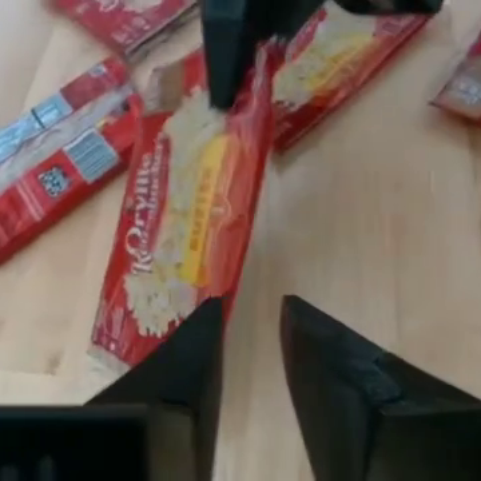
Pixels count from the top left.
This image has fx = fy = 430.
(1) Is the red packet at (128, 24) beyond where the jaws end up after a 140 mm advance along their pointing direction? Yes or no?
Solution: Yes
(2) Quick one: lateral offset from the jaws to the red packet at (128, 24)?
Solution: 81 mm to the left
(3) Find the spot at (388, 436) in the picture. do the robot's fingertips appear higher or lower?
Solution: Higher
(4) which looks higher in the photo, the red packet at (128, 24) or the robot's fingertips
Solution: The red packet at (128, 24)
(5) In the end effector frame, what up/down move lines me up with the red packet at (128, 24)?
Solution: 104 mm up
